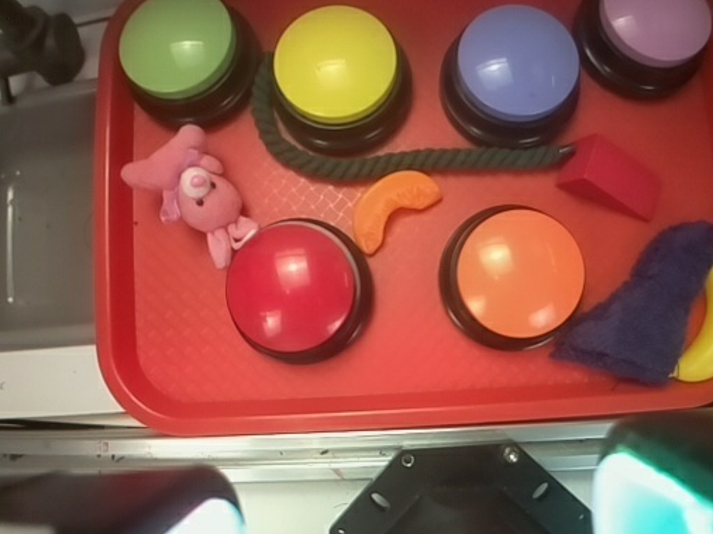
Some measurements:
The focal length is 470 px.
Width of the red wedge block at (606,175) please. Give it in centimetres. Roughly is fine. Approximately 3 cm.
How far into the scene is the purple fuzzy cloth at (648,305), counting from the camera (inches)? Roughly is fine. Around 10 in.
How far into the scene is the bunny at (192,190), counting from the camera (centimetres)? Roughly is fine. That's 25 cm.
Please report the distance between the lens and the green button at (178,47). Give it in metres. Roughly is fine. Roughly 0.25 m from the viewpoint.
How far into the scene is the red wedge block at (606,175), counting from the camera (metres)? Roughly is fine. 0.27 m, roughly.
